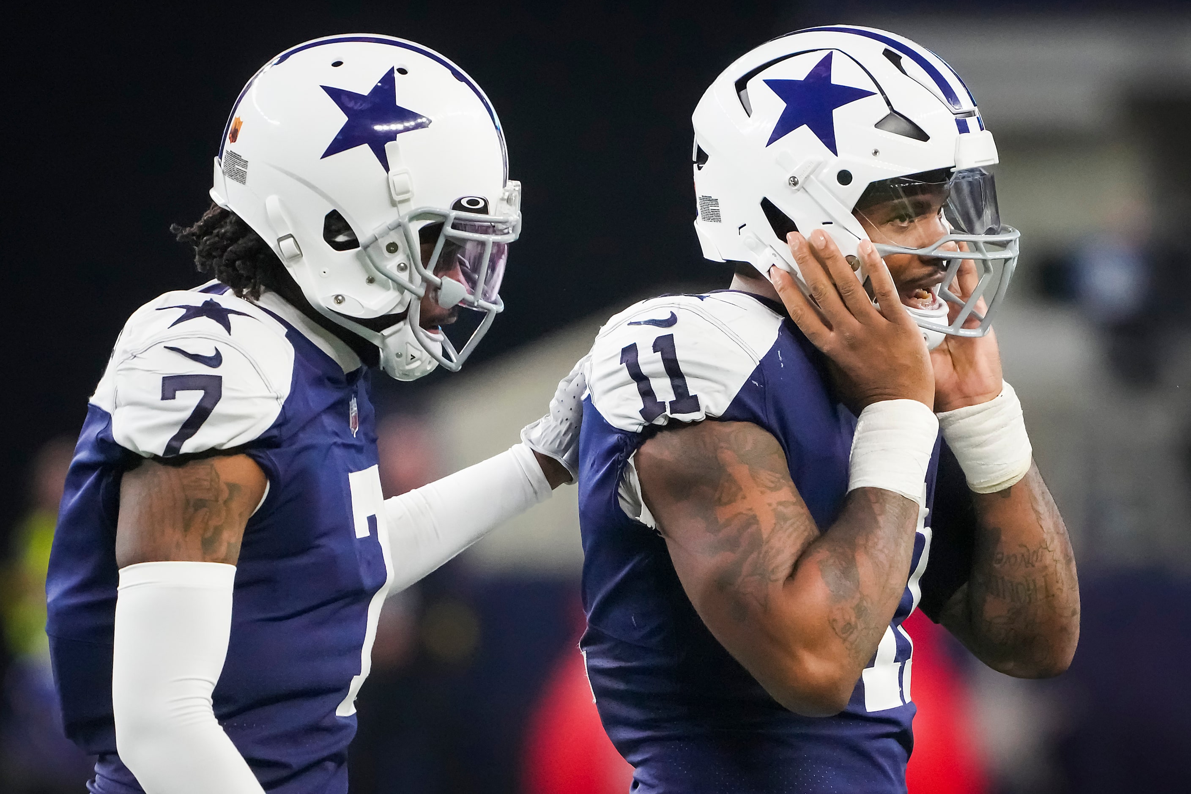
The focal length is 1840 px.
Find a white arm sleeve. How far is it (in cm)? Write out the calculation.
Pixel: (460, 511)
Endpoints: (392, 554), (537, 462)
Span in the image = sqrt((537 - 392)^2 + (554 - 462)^2) = 172 px
True span ≈ 17.9 cm
Depth = focal length * true span / span in the image = 1840 * 17.9 / 172 = 191.5 cm
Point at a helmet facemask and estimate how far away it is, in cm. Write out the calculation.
Pixel: (448, 266)
Endpoints: (424, 349), (469, 196)
Span in the image = sqrt((469 - 424)^2 + (349 - 196)^2) = 159 px
True span ≈ 15.3 cm
Depth = focal length * true span / span in the image = 1840 * 15.3 / 159 = 177.1 cm
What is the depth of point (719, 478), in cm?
149.3
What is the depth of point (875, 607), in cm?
148.5
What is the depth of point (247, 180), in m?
1.76
